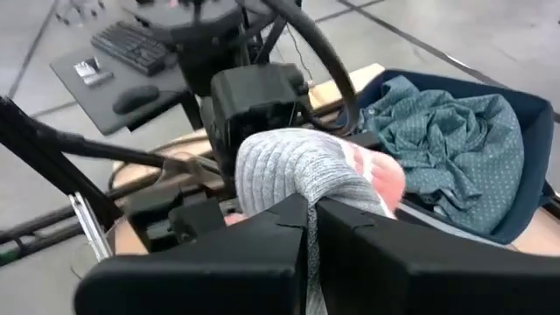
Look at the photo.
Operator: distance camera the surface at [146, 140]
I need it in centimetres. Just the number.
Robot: 199.7
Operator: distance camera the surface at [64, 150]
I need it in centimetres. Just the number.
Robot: 45.9
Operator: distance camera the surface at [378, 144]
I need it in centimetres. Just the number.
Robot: 22.5
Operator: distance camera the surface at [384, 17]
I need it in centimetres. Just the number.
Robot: 288.6
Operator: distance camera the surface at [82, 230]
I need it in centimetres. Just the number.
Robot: 57.2
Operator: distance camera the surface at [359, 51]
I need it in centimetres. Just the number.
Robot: 253.2
